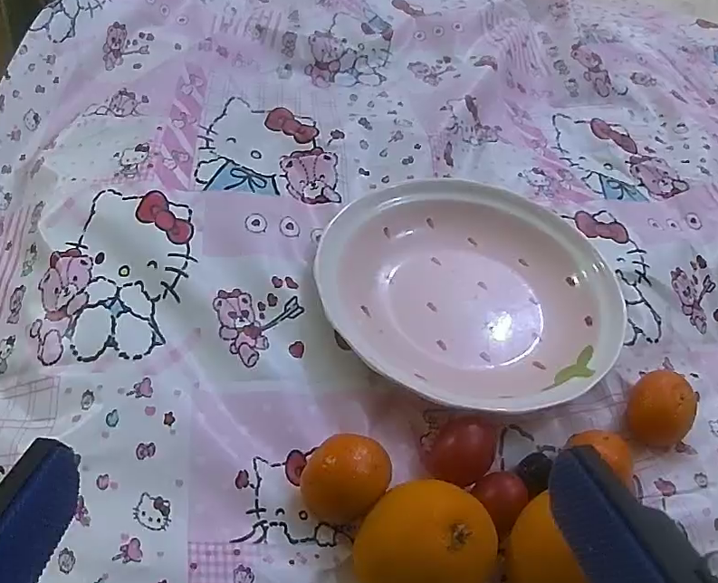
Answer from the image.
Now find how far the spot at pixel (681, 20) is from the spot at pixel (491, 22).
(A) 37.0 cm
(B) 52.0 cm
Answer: (B) 52.0 cm
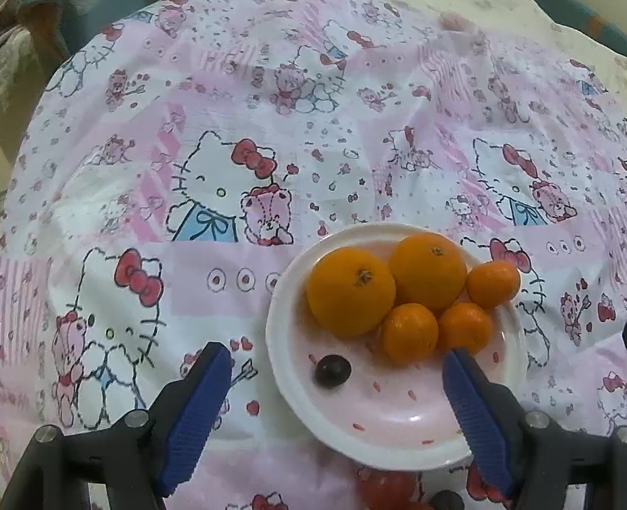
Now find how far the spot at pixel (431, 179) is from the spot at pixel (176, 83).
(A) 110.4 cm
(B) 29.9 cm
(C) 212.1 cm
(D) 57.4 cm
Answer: (B) 29.9 cm
